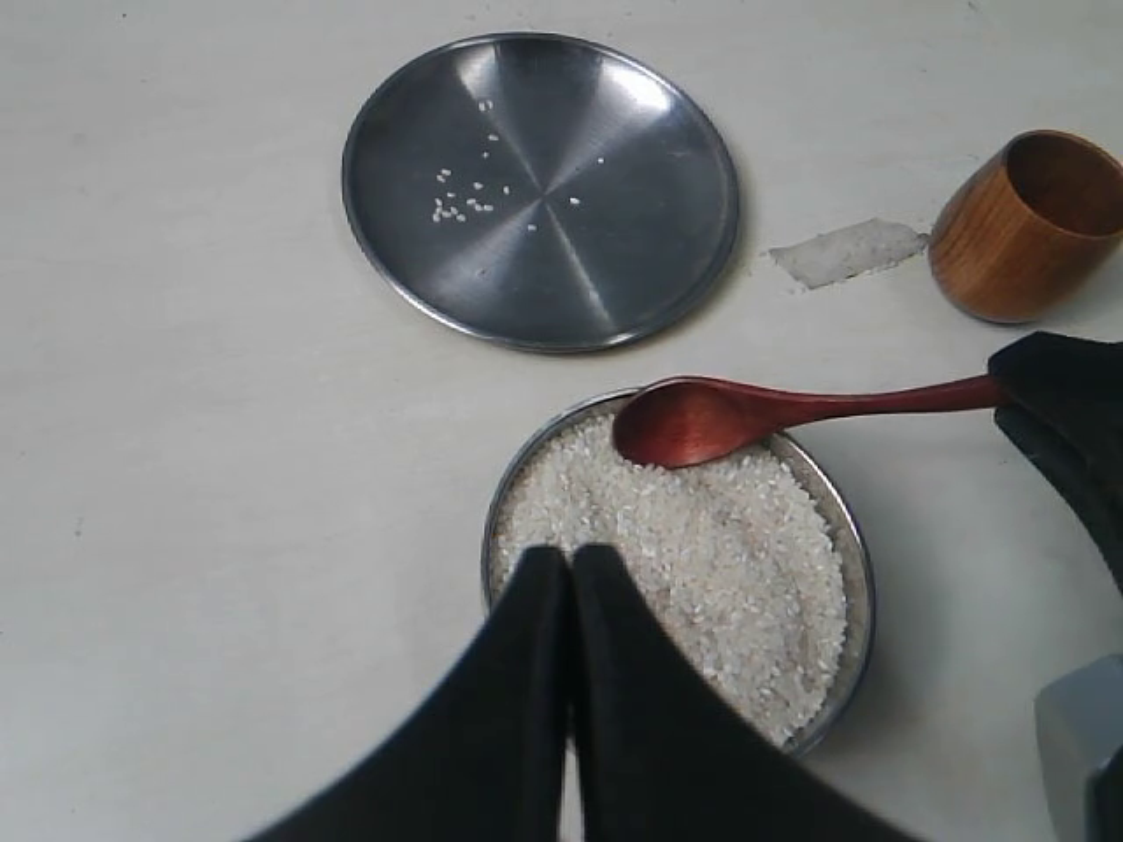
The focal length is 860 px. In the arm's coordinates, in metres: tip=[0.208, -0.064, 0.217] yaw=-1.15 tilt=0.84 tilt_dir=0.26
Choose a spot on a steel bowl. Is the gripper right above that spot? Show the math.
Steel bowl: at (813, 478)
Going straight down, the gripper lands at: (455, 743)
Error right in the image ≈ 0.126 m
Error up in the image ≈ 0.090 m
Image right, in the arm's axes = (cos(yaw), sin(yaw)) = (cos(-1.15), sin(-1.15)) = (0.408, -0.913)
Image up, in the arm's axes = (-sin(yaw), cos(yaw)) = (0.913, 0.408)
Move = error right × image right + error up × image up = 0.126 × (0.408, -0.913) + 0.090 × (0.913, 0.408) = (0.134, -0.078) m
Target = tip + move = (0.208, -0.064) + (0.134, -0.078) = (0.342, -0.142) m
Distance to move = √(0.134² + (-0.078)²) = 0.155 m
Lined up (within 0.02 m)? 0.155 ≥ 0.02, so no
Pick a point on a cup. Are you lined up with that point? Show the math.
Cup: at (1036, 220)
Going straight down, the gripper lands at: (455, 743)
Error right in the image ≈ 0.242 m
Error up in the image ≈ 0.214 m
Image right, in the arm's axes = (cos(yaw), sin(yaw)) = (cos(-1.15), sin(-1.15)) = (0.408, -0.913)
Image up, in the arm's axes = (-sin(yaw), cos(yaw)) = (0.913, 0.408)
Move = error right × image right + error up × image up = 0.242 × (0.408, -0.913) + 0.214 × (0.913, 0.408) = (0.294, -0.134) m
Target = tip + move = (0.208, -0.064) + (0.294, -0.134) = (0.502, -0.198) m
Distance to move = √(0.294² + (-0.134)²) = 0.323 m
Lined up (within 0.02 m)? 0.323 ≥ 0.02, so no
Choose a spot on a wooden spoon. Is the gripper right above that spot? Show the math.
Wooden spoon: at (685, 421)
Going straight down, the gripper lands at: (455, 743)
Error right in the image ≈ 0.078 m
Error up in the image ≈ 0.110 m
Image right, in the arm's axes = (cos(yaw), sin(yaw)) = (cos(-1.15), sin(-1.15)) = (0.408, -0.913)
Image up, in the arm's axes = (-sin(yaw), cos(yaw)) = (0.913, 0.408)
Move = error right × image right + error up × image up = 0.078 × (0.408, -0.913) + 0.110 × (0.913, 0.408) = (0.132, -0.026) m
Target = tip + move = (0.208, -0.064) + (0.132, -0.026) = (0.340, -0.090) m
Distance to move = √(0.132² + (-0.026)²) = 0.135 m
Lined up (within 0.02 m)? 0.135 ≥ 0.02, so no
